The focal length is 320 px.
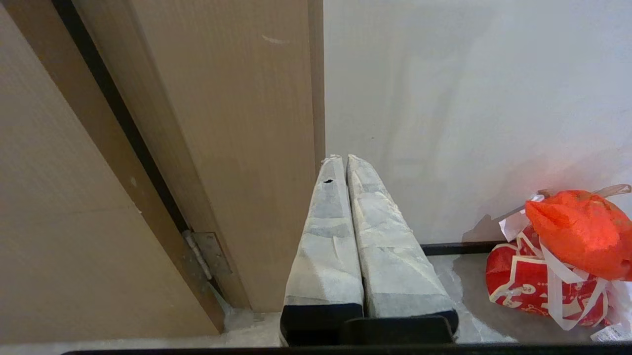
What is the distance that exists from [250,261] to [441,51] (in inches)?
20.38

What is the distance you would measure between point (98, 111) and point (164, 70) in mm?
91

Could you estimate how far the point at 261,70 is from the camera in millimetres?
365

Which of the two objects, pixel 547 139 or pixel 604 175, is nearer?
pixel 547 139

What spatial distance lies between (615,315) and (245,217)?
2.790 ft

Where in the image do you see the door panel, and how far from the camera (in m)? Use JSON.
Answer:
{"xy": [54, 196], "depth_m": 0.420}

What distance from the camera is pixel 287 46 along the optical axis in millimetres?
346

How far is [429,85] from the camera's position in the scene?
0.559 m

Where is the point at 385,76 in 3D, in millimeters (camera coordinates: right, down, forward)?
(116, -180, 544)

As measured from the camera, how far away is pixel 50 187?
40.8cm

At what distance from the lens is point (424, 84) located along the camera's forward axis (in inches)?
22.00

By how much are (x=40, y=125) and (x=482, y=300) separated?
957 mm

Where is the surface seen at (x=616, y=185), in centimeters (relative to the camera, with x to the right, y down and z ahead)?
(70.1, 0.7, 74.8)

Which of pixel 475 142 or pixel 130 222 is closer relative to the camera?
pixel 130 222

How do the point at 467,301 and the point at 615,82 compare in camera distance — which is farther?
the point at 467,301

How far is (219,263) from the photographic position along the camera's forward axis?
664 millimetres

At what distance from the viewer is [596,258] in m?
0.607

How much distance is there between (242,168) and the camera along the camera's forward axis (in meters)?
0.469
